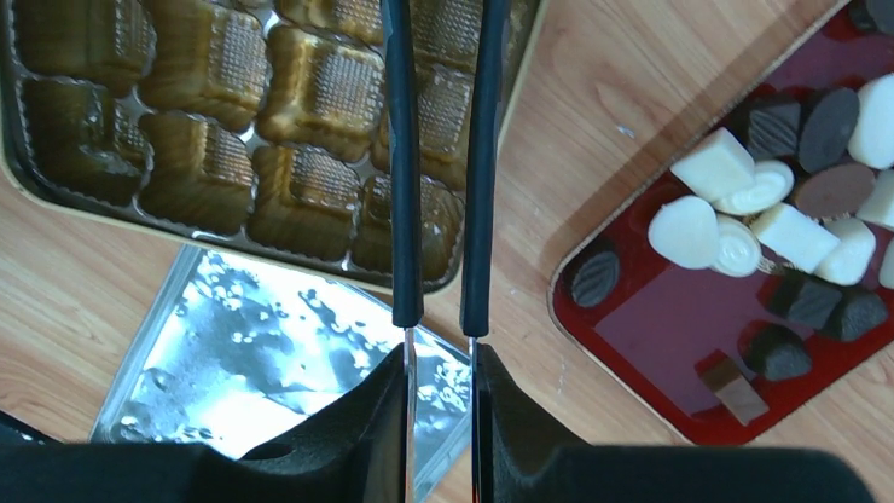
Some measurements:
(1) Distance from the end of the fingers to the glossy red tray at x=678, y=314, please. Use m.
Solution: From the end effector fingertips to the glossy red tray at x=678, y=314 it is 0.19 meters.
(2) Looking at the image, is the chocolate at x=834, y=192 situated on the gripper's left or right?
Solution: To center on the chocolate at x=834, y=192, the arm must translate right.
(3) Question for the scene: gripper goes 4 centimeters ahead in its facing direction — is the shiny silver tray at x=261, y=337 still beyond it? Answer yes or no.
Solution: Yes.
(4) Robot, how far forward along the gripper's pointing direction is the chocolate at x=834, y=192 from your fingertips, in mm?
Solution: Along the gripper's pointing direction, the chocolate at x=834, y=192 lies ahead of the fingertips by 110 millimeters.
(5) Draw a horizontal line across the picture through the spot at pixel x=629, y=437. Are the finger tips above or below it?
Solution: The finger tips appear above the spot at pixel x=629, y=437 in the picture.
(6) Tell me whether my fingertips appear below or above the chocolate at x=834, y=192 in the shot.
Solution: In the shot, the fingertips are below the chocolate at x=834, y=192.
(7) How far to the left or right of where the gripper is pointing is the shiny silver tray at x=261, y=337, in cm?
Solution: The TCP must translate sideways to align with the shiny silver tray at x=261, y=337, by 11 centimeters left.
